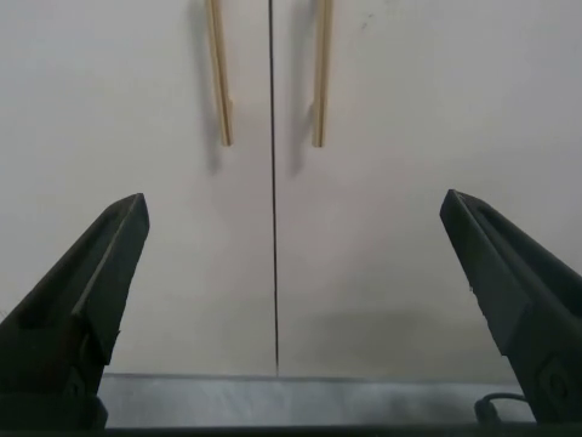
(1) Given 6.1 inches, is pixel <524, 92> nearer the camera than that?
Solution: Nope.
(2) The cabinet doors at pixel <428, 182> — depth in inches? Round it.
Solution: 17 inches.
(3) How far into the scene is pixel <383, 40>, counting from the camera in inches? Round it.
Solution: 13 inches.
